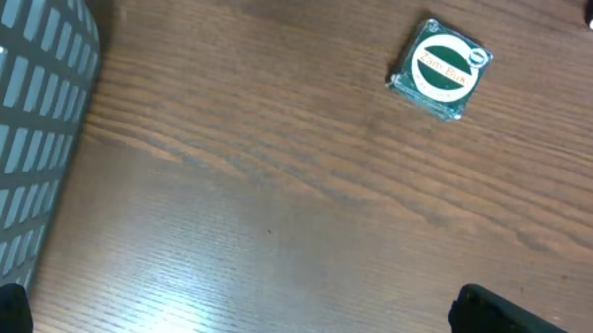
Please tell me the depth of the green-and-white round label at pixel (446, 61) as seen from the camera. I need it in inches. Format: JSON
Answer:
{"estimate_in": 14.1}
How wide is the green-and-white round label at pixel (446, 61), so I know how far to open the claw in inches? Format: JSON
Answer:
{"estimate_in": 2.2}
